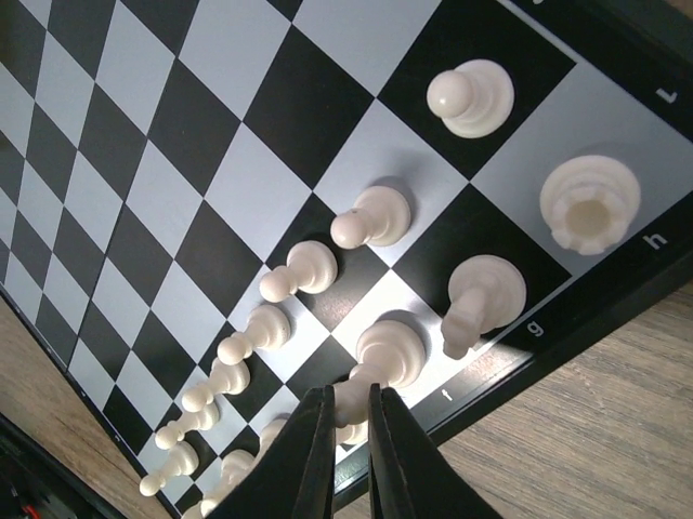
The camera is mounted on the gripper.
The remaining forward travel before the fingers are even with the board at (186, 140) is 7.2 cm.
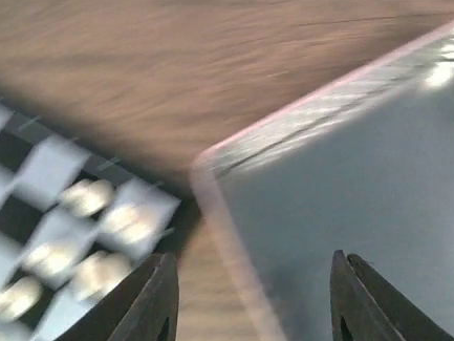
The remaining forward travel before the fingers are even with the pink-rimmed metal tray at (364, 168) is 13.4 cm.
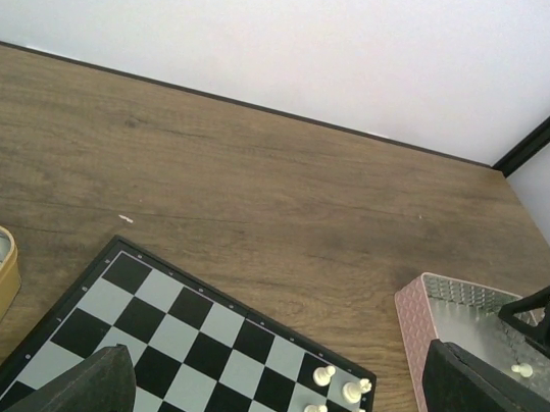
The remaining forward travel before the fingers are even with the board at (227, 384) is 16.7 cm.
